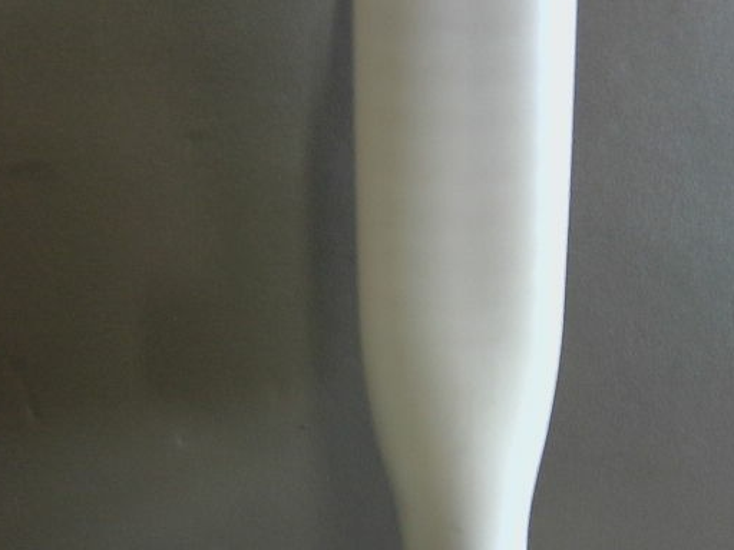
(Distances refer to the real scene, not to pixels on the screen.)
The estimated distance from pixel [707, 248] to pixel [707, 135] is 3.5 cm.
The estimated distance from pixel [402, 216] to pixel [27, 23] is 14.3 cm.
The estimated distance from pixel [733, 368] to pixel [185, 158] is 18.0 cm.
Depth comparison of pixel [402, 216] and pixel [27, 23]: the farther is pixel [27, 23].
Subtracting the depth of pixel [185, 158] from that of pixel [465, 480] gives -8.4 cm.
